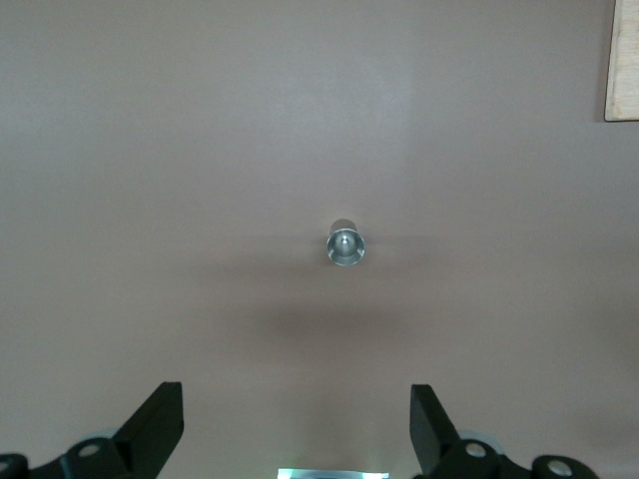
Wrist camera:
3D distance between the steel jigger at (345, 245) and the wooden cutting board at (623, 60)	461mm
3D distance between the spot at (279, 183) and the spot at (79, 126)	309mm
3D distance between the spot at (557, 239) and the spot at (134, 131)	667mm
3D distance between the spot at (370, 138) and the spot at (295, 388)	428mm
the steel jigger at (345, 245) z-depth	543mm
